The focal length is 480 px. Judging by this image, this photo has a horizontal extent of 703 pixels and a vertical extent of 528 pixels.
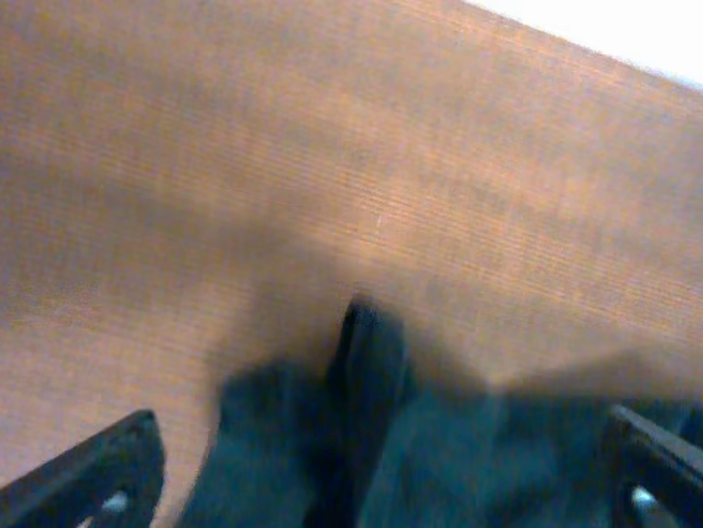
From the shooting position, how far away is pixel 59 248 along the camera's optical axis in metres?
0.17

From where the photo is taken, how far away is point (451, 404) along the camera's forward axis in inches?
6.94

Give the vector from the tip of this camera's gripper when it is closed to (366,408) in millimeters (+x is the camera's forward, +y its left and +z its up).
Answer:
(75, 0, -18)

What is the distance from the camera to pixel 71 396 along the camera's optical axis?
0.16 meters

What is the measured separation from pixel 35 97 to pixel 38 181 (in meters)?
0.03

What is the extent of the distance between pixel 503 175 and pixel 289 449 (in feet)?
0.46

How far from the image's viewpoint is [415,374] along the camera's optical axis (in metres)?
0.18

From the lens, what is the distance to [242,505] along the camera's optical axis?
0.16 meters

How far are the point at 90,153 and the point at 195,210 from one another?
4.3 cm

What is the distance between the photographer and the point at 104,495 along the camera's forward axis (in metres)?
0.08

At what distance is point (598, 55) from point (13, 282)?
0.895ft

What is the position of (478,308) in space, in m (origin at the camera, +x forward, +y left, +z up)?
(0.188, -0.051, -0.018)

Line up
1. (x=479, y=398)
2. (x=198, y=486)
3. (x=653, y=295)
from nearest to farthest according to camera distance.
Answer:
(x=198, y=486) < (x=479, y=398) < (x=653, y=295)

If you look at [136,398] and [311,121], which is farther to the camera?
[311,121]

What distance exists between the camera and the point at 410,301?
0.18 metres

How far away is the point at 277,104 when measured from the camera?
19.7 centimetres

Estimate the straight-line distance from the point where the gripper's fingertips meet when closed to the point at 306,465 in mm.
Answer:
79

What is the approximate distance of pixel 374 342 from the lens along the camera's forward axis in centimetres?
17.7

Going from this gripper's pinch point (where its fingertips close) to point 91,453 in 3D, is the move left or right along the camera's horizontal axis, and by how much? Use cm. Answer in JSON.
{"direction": "left", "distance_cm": 4.6}

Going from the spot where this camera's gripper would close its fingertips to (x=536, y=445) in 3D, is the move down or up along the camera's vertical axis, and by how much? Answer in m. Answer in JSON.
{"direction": "down", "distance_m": 0.035}

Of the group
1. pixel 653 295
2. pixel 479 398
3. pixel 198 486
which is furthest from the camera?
pixel 653 295

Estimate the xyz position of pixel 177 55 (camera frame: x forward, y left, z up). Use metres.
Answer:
(0.196, 0.070, 0.084)

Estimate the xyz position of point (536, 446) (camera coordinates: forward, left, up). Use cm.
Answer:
(17.7, -7.1, -7.0)

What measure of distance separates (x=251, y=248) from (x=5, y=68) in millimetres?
113

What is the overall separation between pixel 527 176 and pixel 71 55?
0.630ft

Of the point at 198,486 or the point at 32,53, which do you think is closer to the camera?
the point at 198,486
